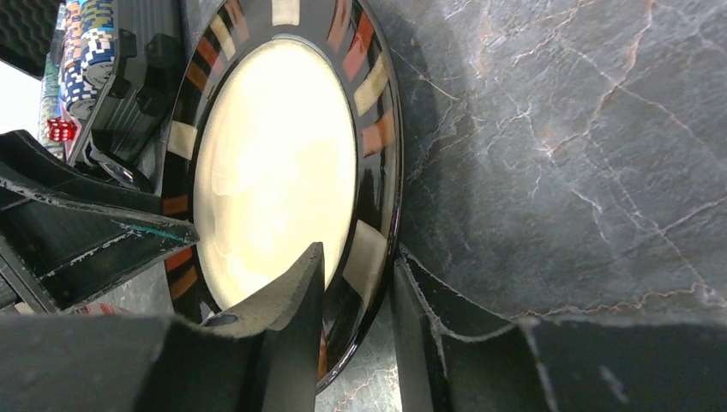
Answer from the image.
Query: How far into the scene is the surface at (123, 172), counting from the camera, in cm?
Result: 34.1
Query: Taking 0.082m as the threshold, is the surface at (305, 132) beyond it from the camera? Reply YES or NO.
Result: YES
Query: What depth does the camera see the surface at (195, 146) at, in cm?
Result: 25.8
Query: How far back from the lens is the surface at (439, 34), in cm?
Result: 14.5
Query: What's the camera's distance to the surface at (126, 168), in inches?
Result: 13.3
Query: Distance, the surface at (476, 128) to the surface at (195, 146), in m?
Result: 0.202
